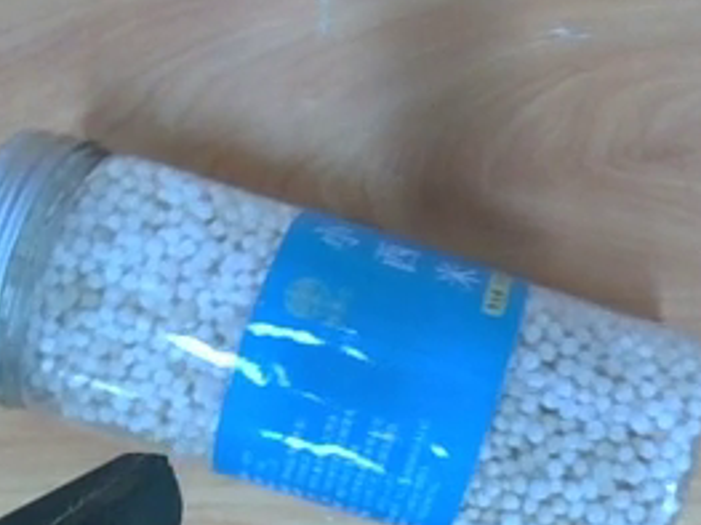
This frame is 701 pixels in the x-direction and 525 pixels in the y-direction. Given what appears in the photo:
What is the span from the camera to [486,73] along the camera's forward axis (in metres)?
0.262

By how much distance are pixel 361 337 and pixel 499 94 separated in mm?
74

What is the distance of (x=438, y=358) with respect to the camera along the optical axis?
220 millimetres

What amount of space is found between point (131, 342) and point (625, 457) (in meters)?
0.098

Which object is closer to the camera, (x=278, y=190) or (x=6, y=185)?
(x=6, y=185)

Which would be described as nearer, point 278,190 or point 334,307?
point 334,307

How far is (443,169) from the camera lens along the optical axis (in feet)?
0.879

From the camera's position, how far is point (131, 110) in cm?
27.7

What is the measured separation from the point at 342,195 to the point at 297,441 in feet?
0.231

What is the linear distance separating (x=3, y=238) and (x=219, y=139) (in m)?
0.063

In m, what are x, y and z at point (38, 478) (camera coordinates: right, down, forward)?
(-0.078, 0.055, 0.299)

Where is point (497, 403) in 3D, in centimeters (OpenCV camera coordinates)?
(2.9, 2.7, 22.0)

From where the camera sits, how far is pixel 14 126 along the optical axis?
0.282 metres

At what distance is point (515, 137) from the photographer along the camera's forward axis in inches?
10.39

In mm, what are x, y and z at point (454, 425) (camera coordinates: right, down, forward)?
(20, 31, 218)

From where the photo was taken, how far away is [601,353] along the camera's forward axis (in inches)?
8.85

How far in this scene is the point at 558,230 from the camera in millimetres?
267

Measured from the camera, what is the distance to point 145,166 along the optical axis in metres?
0.245

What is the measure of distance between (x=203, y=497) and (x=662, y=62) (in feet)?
0.504

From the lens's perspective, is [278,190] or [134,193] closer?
[134,193]

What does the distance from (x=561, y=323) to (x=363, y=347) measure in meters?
0.040
